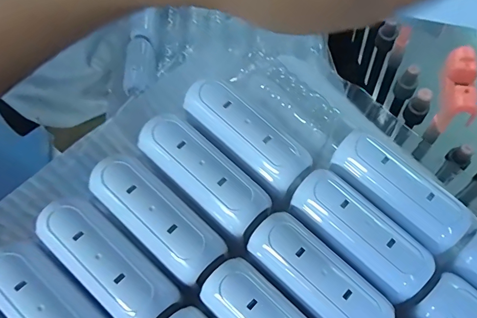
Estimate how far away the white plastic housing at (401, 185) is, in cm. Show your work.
Opposite edges: (343, 140), (462, 238)
Physical span: about 7.8 cm
Apparent span = sqrt((462 - 343)^2 + (238 - 140)^2) = 154 px
Focal length: about 390 px
Distance from the camera = focal length * physical span / apparent span = 390 * 7.8 / 154 = 19.8 cm
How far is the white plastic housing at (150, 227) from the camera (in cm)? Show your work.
Opposite edges: (101, 161), (207, 267)
Physical span: about 7.3 cm
Apparent span = sqrt((207 - 101)^2 + (267 - 161)^2) = 150 px
Distance from the camera = focal length * physical span / apparent span = 390 * 7.3 / 150 = 19.0 cm
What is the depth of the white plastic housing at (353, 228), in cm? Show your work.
Opposite edges: (302, 180), (422, 288)
Physical span: about 7.9 cm
Apparent span = sqrt((422 - 302)^2 + (288 - 180)^2) = 161 px
Distance from the camera = focal length * physical span / apparent span = 390 * 7.9 / 161 = 19.1 cm
